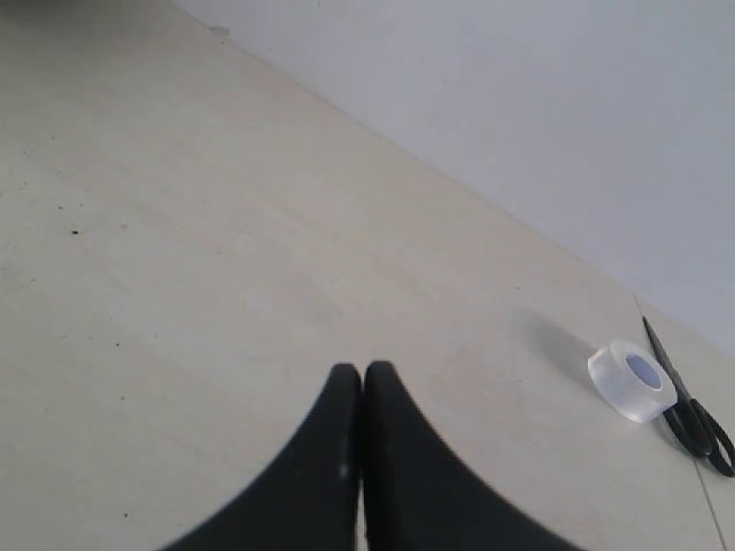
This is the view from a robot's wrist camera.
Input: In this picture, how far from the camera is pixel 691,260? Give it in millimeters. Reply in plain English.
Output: The z-distance from the camera to pixel 691,260 is 673mm.
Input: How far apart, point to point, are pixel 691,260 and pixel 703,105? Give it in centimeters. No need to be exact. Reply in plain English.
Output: Pixel 703,105 lies at a distance from pixel 691,260 of about 19cm.
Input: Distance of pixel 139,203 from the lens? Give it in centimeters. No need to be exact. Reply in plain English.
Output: Looking through the camera, pixel 139,203 is about 39cm away.
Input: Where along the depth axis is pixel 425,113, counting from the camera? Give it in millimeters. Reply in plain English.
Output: Measured from the camera, pixel 425,113 is 642mm away.
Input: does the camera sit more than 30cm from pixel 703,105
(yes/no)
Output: Yes
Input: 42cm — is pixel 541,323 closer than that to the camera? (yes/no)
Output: No
